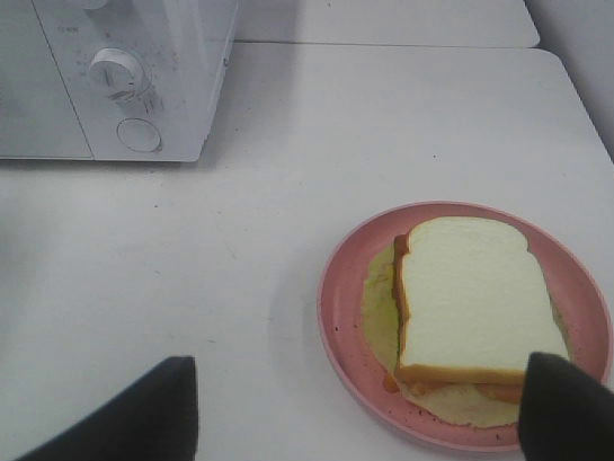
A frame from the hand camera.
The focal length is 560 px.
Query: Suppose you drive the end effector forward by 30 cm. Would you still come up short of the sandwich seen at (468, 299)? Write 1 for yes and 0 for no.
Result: 0
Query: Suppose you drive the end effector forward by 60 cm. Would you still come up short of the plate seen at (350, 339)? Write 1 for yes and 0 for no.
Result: 0
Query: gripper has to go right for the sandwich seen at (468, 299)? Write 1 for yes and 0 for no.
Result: 1
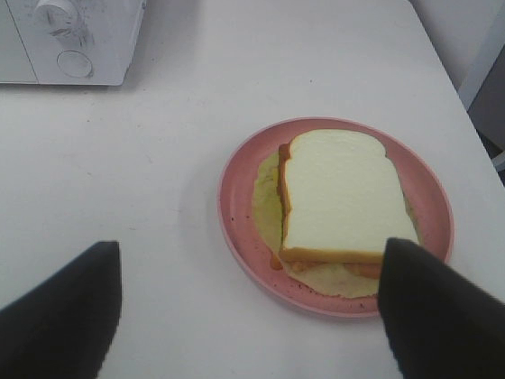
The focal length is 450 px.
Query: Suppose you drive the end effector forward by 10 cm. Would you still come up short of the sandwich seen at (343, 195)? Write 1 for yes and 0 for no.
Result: 1
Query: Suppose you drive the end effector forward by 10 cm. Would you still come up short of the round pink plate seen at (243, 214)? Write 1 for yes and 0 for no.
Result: 1
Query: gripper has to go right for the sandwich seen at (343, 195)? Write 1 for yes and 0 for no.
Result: 1
